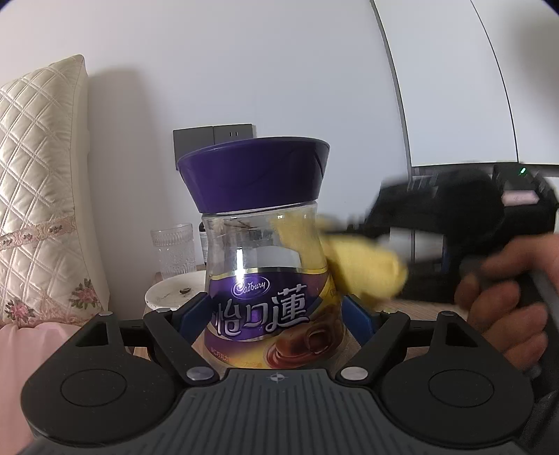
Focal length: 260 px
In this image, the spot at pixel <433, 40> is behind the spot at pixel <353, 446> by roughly 44.9 centimeters.
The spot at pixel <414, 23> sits 51.0 centimeters from the camera.
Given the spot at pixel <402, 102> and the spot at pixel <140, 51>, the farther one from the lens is the spot at pixel <402, 102>.
